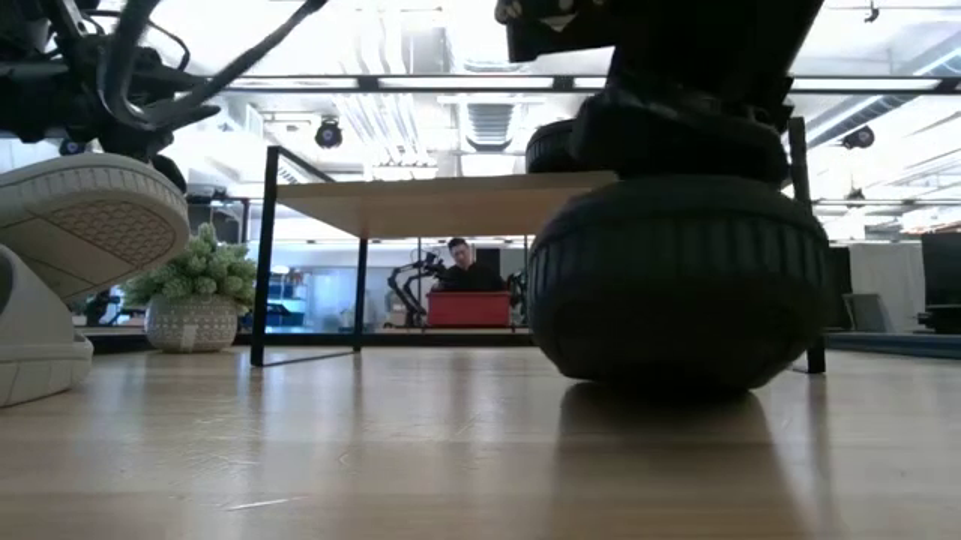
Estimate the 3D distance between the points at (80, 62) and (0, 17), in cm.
11.4
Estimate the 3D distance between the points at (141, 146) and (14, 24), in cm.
13.1
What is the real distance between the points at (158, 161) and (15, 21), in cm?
13.4
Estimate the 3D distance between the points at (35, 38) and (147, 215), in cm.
16.3
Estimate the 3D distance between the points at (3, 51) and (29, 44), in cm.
1.8
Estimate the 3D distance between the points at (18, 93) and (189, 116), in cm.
11.6
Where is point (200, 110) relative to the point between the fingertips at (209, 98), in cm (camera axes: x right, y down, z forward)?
-0.7, 0.9, 0.0
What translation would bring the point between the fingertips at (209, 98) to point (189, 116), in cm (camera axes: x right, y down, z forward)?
-1.4, 1.4, -0.1
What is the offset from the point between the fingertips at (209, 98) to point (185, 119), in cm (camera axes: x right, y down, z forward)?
-1.8, 1.6, 0.0
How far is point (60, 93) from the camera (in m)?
0.351
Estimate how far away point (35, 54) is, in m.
0.408
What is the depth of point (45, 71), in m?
0.354
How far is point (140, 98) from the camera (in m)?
0.425
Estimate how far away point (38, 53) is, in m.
0.405
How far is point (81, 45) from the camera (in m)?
0.333
